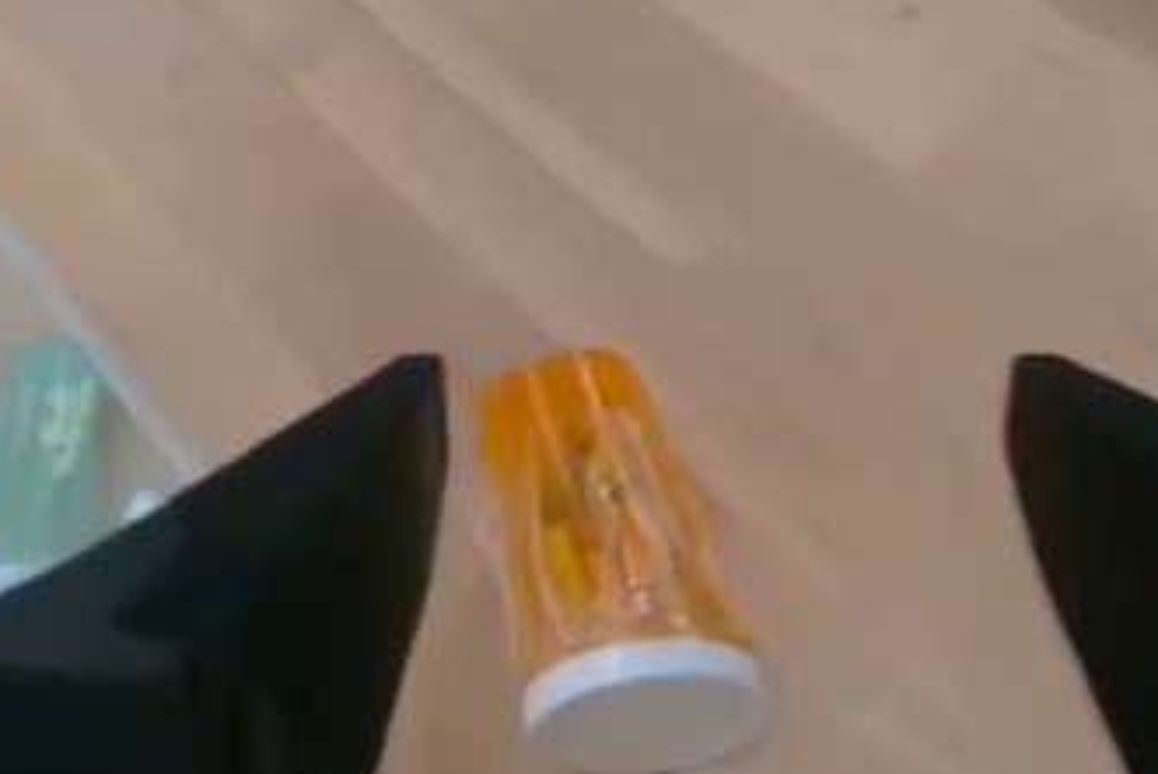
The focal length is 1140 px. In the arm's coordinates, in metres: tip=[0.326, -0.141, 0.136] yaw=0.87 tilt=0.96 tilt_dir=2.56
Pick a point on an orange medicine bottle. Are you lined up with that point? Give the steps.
Orange medicine bottle: pixel (596, 541)
Going straight down, the gripper lands at: (803, 718)
Error right in the picture ≈ -0.034 m
Error up in the picture ≈ 0.025 m
Picture right, in the arm's axes = (cos(yaw), sin(yaw)) = (cos(0.87), sin(0.87)) = (0.645, 0.764)
Picture up, in the arm's axes = (-sin(yaw), cos(yaw)) = (-0.764, 0.645)
Move = error right × picture right + error up × picture up = -0.034 × (0.645, 0.764) + 0.025 × (-0.764, 0.645) = (-0.041, -0.010) m
New position = tip + move = (0.326, -0.141) + (-0.041, -0.010) = (0.285, -0.151) m
Distance to move = √((-0.041)² + (-0.010)²) = 0.042 m
Lined up (within 0.02 m)? 0.042 ≥ 0.02, so no
